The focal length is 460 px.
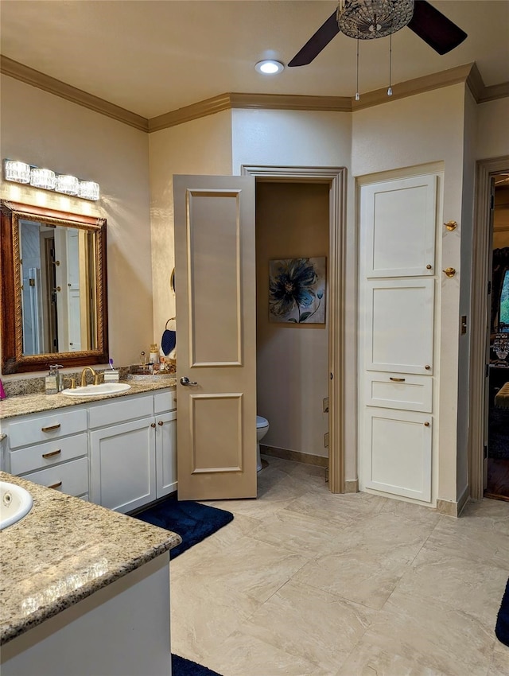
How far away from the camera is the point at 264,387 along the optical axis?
434 cm

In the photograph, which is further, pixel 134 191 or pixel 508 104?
pixel 134 191

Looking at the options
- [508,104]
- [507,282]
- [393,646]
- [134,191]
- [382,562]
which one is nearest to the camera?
[393,646]

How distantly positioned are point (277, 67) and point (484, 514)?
3.19 metres

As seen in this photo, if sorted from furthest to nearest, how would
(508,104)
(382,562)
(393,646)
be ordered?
(508,104) → (382,562) → (393,646)

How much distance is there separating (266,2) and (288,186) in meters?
1.89

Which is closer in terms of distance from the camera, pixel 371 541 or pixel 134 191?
pixel 371 541

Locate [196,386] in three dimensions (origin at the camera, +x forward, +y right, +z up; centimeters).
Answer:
(326, -41, -34)

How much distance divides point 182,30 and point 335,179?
54.6 inches

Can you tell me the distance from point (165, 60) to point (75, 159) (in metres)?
0.94

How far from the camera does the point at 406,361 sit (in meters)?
3.24

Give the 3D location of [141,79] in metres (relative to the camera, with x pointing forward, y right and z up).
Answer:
(3.05, -0.75, 1.71)

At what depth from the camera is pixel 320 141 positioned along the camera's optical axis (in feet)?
10.8

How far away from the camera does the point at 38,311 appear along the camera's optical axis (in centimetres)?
299

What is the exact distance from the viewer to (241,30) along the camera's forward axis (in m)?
2.48

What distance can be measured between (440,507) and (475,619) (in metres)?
1.10

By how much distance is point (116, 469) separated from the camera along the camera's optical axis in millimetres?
2906

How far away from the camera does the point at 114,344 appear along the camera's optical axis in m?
3.51

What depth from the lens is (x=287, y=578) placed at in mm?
2367

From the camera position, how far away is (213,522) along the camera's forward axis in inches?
116

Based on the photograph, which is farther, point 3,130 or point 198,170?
point 198,170

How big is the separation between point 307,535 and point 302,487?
78 centimetres

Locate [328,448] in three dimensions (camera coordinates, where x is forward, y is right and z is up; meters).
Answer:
(3.65, 0.59, -0.87)
